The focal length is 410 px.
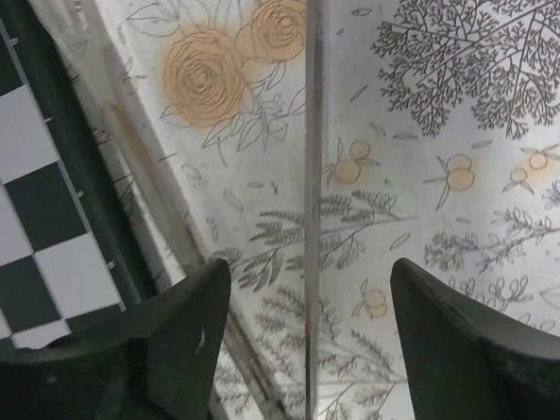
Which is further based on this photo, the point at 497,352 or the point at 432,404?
the point at 432,404

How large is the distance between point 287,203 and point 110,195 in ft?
0.28

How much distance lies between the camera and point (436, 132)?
164mm

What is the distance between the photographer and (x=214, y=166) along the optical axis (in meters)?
0.19

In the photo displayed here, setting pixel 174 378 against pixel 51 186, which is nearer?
pixel 174 378

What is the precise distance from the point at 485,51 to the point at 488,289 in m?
0.10

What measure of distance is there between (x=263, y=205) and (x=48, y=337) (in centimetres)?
13.1

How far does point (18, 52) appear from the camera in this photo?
188 millimetres

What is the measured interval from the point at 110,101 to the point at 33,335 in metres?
0.13

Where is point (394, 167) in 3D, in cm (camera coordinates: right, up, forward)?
(4.9, 1.8, 17.1)

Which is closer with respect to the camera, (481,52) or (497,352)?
(497,352)

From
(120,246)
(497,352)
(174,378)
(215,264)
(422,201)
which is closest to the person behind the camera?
(497,352)

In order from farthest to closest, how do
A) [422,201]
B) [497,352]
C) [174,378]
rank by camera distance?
[422,201]
[174,378]
[497,352]

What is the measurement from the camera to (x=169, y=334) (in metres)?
0.09

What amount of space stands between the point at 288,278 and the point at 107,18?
0.15 m

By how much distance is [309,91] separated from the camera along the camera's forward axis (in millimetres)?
176

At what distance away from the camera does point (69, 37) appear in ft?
0.67

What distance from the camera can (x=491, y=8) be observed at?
0.493ft

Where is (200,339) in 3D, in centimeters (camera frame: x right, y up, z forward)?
(-2.2, -3.5, 11.3)

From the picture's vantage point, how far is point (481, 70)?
0.15m

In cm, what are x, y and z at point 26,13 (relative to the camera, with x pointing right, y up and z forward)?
(-10.9, 8.5, 18.5)

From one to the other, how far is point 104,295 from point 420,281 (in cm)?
15.3

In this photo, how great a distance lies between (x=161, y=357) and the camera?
0.283ft
